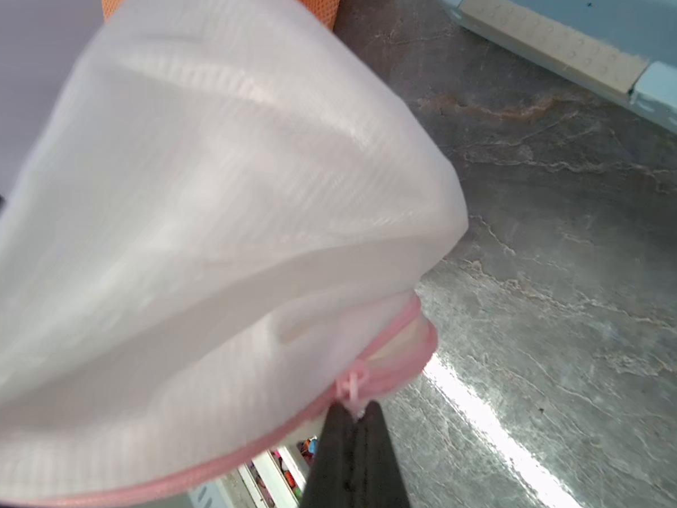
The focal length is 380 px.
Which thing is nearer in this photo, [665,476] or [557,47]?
[557,47]

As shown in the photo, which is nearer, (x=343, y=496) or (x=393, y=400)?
(x=343, y=496)

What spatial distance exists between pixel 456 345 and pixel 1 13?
2.070 feet

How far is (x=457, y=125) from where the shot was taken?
0.807 ft

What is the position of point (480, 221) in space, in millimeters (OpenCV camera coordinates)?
(90, -20, 236)

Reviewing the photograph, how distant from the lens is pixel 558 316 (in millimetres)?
211

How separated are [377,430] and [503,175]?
0.187 m

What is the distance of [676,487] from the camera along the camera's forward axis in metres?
0.183

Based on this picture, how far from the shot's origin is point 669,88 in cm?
11.9

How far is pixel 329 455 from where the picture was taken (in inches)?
3.17

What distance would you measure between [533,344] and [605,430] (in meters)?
0.047

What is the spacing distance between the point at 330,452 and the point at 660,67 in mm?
151

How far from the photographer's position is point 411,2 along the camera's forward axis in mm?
268

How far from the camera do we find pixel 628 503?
0.193 metres

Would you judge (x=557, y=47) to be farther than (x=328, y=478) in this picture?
Yes

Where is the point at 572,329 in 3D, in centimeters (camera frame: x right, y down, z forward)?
(12.6, 3.7, 20.7)

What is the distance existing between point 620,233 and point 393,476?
18.7cm

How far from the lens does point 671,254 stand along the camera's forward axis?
0.597 ft

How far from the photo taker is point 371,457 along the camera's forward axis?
80mm

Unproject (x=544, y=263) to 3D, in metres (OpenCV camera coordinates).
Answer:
(0.117, 0.004, 0.215)

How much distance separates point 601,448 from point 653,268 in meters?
0.089

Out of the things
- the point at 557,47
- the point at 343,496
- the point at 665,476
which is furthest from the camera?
the point at 665,476

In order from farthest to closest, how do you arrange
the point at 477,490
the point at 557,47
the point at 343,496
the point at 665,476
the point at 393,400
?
the point at 393,400 → the point at 477,490 → the point at 665,476 → the point at 557,47 → the point at 343,496
